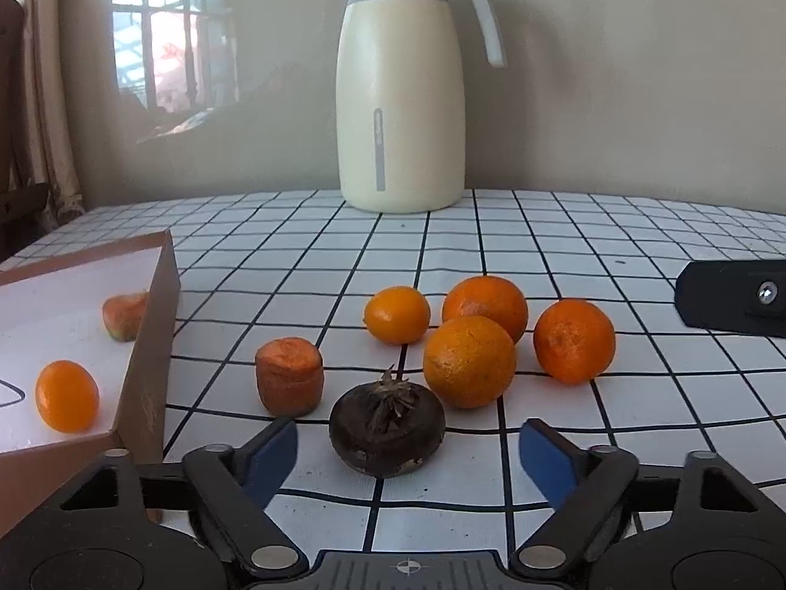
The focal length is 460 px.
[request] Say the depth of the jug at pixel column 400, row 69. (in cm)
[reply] 37.3 centimeters
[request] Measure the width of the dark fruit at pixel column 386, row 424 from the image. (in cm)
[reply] 4.2 centimeters
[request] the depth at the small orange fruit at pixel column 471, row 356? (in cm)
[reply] 17.8 centimeters
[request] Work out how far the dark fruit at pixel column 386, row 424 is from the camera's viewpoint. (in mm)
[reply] 154 millimeters
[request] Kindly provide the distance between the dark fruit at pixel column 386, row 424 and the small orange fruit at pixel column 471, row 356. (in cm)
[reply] 4.6 centimeters
